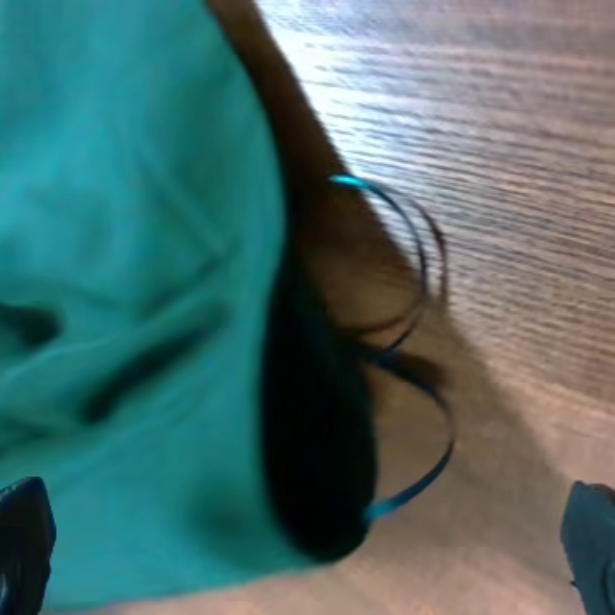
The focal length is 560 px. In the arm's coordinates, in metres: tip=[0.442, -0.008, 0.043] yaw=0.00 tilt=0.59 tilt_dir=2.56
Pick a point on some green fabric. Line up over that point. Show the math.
Green fabric: at (31, 214)
Spot straight below the gripper: (423, 423)
Offset right in the picture: about -0.140 m
Offset up in the picture: about 0.055 m
Picture right, in the arm's axes = (cos(yaw), sin(yaw)) = (cos(0.00), sin(0.00)) = (1.000, 0.000)
Picture up, in the arm's axes = (-sin(yaw), cos(yaw)) = (0.000, 1.000)
Move = offset right * picture right + offset up * picture up = -0.140 * (1.000, 0.000) + 0.055 * (0.000, 1.000) = (-0.140, 0.055) m
Goal = tip + move = (0.442, -0.008) + (-0.140, 0.055) = (0.302, 0.047) m
Distance to move = sqrt((-0.140)^2 + 0.055^2) = 0.150 m
Lined up already (within 0.02 m)? 0.150 >= 0.02, so no
